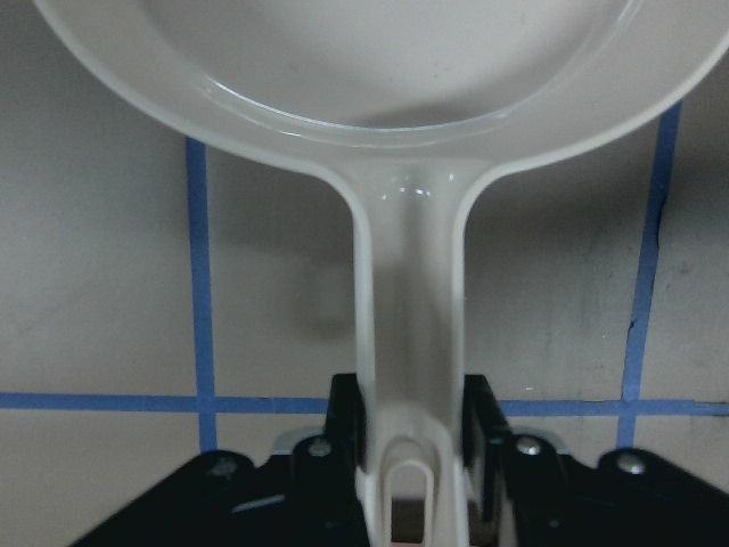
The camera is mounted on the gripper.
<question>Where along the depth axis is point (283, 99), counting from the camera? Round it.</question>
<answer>About 20cm from the camera.</answer>
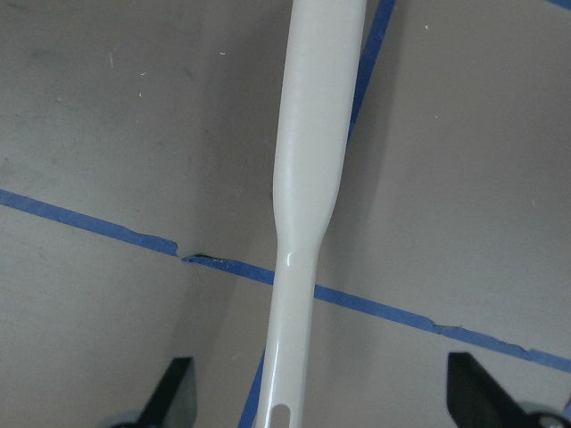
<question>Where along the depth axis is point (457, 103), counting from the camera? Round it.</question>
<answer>About 28cm from the camera.</answer>
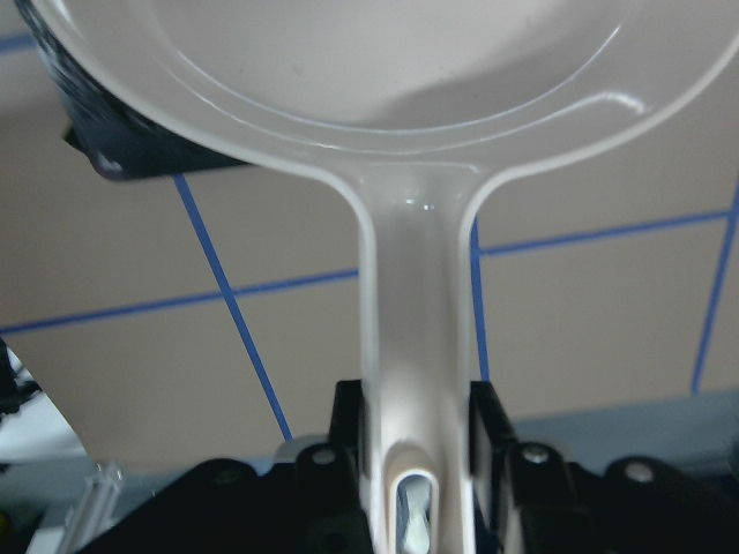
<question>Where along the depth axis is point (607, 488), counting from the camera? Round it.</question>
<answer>About 10cm from the camera.</answer>
